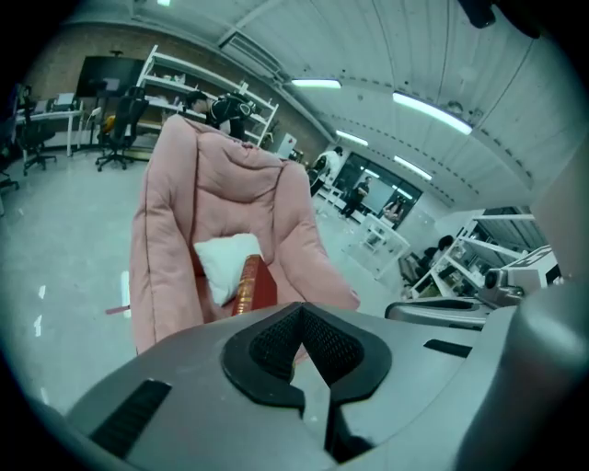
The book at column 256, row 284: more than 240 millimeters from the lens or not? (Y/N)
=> Y
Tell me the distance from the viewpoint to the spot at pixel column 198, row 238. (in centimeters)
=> ~40.1 centimeters
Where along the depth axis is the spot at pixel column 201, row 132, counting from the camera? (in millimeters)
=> ~358 millimeters
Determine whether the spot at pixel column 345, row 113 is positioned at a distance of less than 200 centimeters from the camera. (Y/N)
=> N
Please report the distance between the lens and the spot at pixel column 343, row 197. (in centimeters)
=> ~487.4 centimeters
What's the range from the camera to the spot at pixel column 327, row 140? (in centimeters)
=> ~511.7 centimeters
